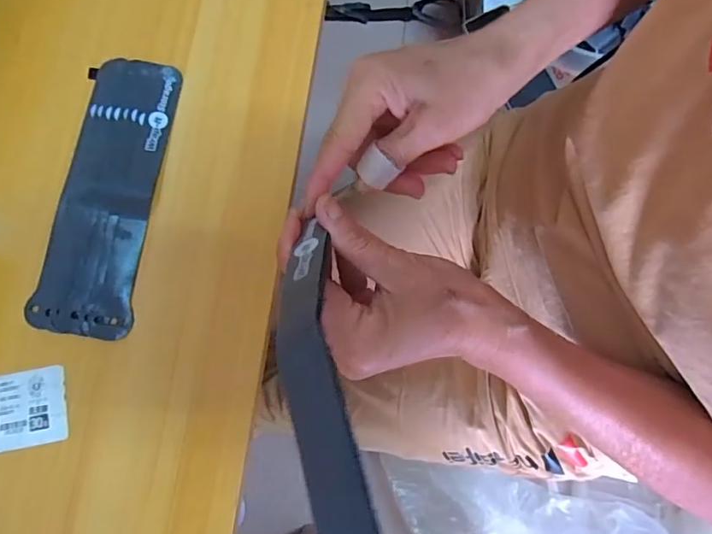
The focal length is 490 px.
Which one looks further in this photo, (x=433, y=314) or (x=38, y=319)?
(x=38, y=319)

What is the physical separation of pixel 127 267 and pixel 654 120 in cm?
33.6

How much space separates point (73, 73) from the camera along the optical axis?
36.1 cm

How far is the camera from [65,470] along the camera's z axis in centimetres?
33.5

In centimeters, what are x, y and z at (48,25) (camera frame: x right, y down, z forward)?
(-24.0, -18.9, 37.0)

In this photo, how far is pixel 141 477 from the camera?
0.335m

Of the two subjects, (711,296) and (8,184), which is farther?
(8,184)

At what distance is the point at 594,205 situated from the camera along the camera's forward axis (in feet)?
0.960

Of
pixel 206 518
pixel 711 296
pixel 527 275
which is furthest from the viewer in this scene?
pixel 527 275

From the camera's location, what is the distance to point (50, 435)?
0.333m

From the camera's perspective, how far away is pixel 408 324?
230mm

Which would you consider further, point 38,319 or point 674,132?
point 38,319

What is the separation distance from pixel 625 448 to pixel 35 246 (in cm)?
39.6

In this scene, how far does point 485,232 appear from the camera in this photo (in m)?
0.423

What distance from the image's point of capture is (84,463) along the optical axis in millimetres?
334

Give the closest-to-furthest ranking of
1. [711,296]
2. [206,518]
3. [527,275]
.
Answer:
[711,296]
[206,518]
[527,275]

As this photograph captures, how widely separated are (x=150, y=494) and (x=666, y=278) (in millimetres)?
337

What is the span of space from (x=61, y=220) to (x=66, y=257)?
0.027 m

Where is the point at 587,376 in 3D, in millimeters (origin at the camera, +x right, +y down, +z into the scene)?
(122, 57, 259)

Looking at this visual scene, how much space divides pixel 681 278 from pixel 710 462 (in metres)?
0.105

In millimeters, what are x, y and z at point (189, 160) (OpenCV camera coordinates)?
(-121, -78, 349)

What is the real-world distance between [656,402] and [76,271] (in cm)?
37.4

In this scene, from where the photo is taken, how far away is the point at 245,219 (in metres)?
0.338
